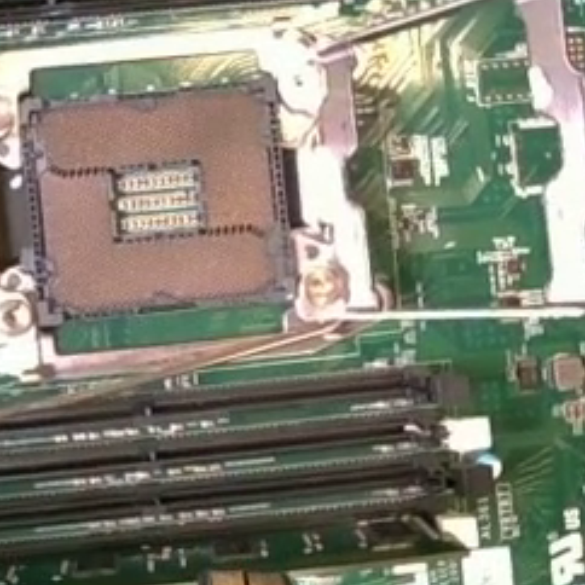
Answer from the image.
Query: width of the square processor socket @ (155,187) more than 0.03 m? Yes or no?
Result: yes
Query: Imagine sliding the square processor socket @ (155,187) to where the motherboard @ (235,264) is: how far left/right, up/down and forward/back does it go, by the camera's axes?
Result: right 0.018 m, down 0.018 m and back 0.001 m
